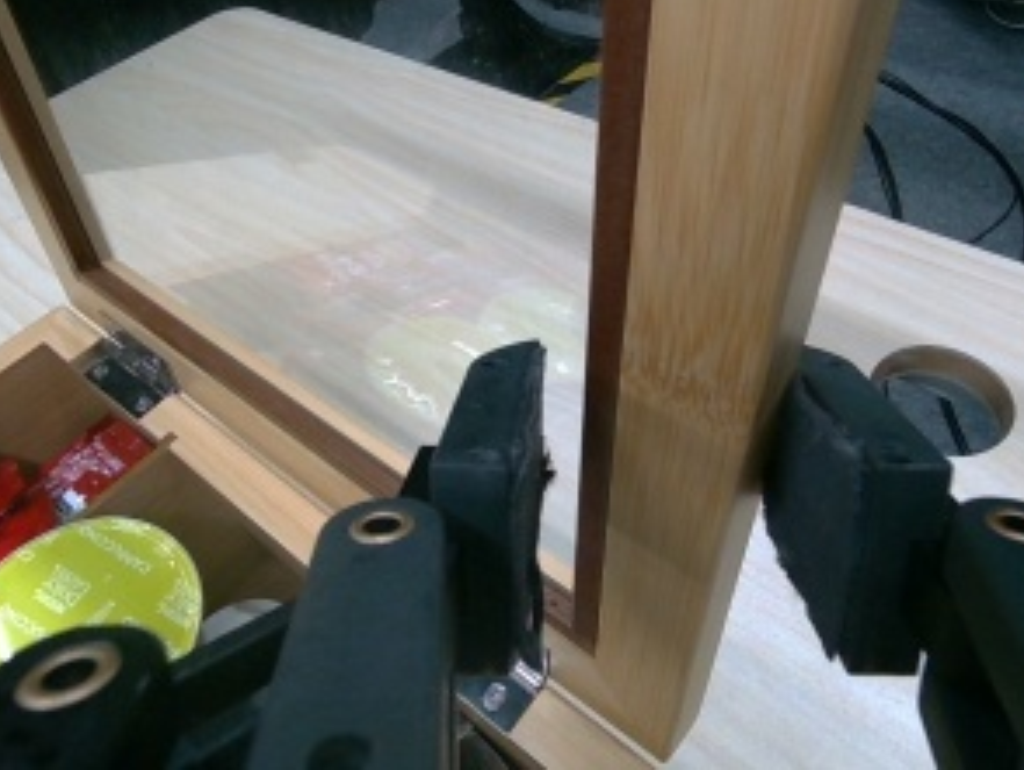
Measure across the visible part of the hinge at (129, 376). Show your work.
Physical size ≈ 1.6 cm
Edges: (112, 398), (149, 352)
Size in pixels = √((149 − 112)² + (398 − 352)²) = 59 px
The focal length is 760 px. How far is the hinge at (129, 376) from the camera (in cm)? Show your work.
Distance = focal length × physical size ÷ size in pixels = 760 × 1.6 ÷ 59 = 20.6 cm
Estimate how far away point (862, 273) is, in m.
0.321
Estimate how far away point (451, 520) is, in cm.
7.4
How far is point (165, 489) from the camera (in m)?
0.201
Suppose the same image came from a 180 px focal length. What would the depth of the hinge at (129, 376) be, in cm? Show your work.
Distance = focal length × physical size ÷ size in pixels = 180 × 1.6 ÷ 59 = 4.9 cm
